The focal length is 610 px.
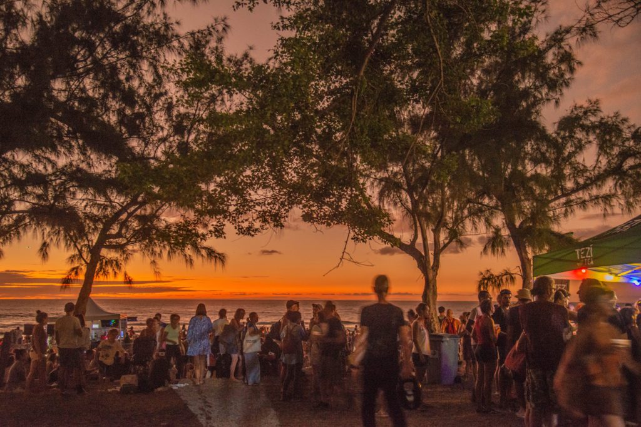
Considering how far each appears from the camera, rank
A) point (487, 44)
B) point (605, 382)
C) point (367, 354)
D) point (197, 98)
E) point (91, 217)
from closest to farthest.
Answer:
point (605, 382) < point (367, 354) < point (487, 44) < point (197, 98) < point (91, 217)

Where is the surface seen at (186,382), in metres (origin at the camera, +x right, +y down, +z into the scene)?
(-2.87, 3.63, 13.08)

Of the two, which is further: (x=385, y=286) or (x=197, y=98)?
(x=197, y=98)

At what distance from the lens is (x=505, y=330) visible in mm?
8430

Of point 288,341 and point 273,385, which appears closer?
point 288,341

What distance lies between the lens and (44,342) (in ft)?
36.9

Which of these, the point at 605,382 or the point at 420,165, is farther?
the point at 420,165

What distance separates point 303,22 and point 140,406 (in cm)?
647

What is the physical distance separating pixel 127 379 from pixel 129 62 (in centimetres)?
694

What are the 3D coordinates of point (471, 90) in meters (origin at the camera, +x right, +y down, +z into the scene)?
(4.05, -3.30, 16.41)

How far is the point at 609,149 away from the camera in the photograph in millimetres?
17891

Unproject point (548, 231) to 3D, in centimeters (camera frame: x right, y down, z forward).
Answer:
(707, 54, 1894)

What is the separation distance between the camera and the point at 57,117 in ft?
39.7

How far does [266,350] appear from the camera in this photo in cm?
1361

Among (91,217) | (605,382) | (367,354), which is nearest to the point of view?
(605,382)

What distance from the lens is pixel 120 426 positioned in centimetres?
771

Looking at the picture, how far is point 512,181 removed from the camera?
1869 cm

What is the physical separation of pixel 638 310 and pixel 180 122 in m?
10.7

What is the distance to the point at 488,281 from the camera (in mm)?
19531

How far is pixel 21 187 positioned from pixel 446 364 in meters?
9.11

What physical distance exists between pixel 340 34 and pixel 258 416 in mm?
5554

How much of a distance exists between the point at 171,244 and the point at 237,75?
16.9 feet

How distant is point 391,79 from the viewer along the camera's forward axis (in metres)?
9.95
